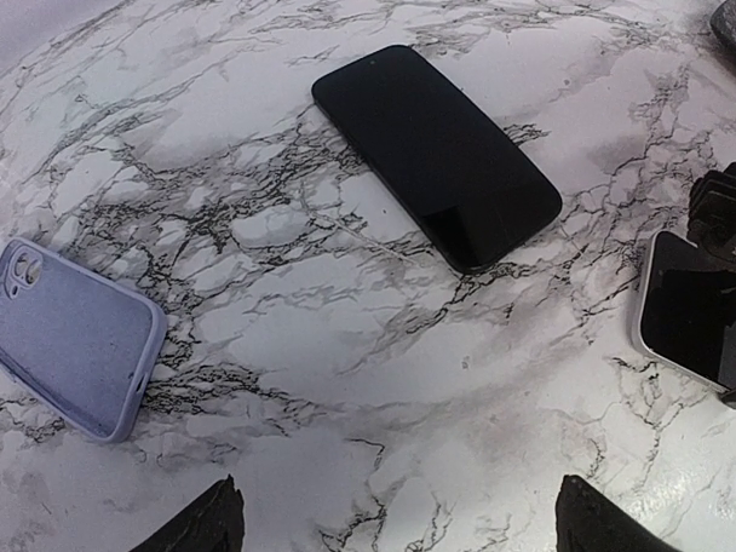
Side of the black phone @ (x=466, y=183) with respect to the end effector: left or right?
right

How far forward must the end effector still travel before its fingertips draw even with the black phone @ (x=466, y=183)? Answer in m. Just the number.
0.139

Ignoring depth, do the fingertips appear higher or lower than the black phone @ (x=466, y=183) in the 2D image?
lower

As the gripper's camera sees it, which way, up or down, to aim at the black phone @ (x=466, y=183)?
up

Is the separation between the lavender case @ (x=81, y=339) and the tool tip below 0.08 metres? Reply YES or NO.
NO

